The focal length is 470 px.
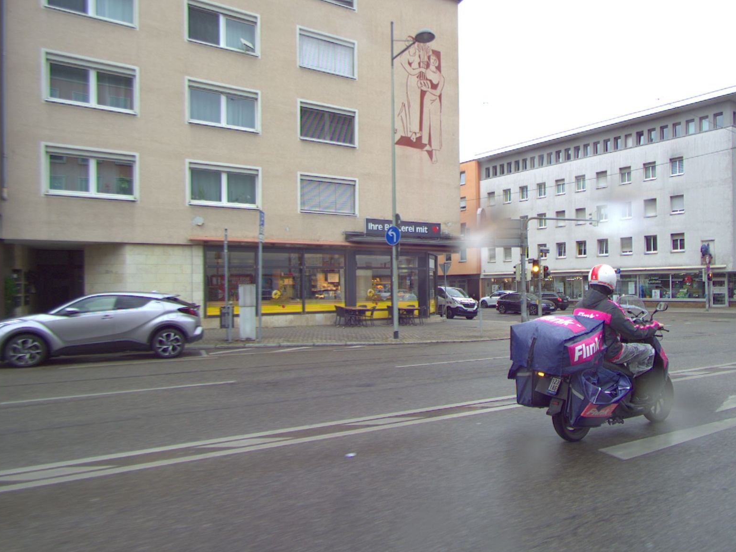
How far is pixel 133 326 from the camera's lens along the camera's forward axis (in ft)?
35.9

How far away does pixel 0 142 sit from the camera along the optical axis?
14.7m

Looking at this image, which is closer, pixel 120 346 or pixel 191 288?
pixel 120 346

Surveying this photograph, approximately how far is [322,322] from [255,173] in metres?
6.09

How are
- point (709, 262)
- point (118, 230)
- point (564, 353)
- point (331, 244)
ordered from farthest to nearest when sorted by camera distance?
point (709, 262), point (331, 244), point (118, 230), point (564, 353)

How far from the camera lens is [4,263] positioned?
16.3m

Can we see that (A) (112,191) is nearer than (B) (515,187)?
Yes

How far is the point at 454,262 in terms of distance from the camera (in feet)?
176

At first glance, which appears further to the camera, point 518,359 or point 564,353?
point 564,353

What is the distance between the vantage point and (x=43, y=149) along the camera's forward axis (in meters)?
15.4

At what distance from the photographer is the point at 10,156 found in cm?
1490

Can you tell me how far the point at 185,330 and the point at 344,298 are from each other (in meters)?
8.85

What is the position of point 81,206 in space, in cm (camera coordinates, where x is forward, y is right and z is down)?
(1565, -909, -214)

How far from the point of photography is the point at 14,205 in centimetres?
1490

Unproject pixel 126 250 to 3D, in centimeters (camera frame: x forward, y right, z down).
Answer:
(1628, -803, -82)

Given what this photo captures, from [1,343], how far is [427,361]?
8.78 metres

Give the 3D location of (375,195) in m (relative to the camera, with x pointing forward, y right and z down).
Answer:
(20.32, 0.33, -3.33)

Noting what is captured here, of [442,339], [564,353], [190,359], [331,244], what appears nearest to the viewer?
[564,353]

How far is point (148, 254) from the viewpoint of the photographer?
16.6 meters

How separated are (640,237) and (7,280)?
41203 mm

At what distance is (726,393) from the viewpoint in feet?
19.9

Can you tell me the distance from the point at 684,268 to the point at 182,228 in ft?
120

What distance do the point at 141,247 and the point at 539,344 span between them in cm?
1562
